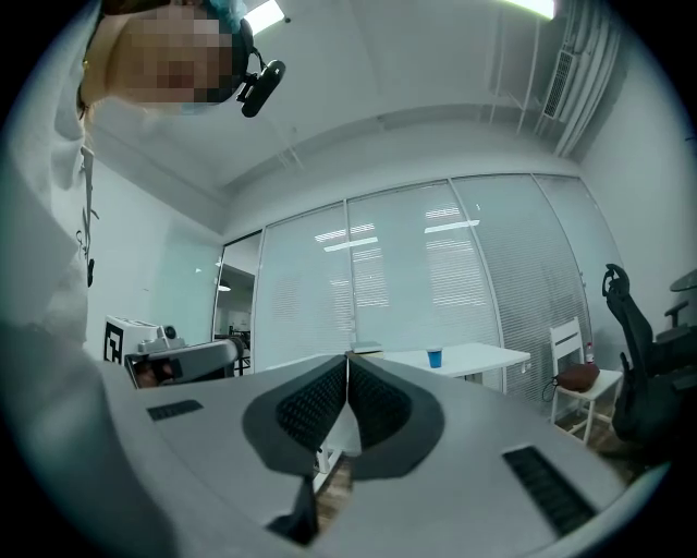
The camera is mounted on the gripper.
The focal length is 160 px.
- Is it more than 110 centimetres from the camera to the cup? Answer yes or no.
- no
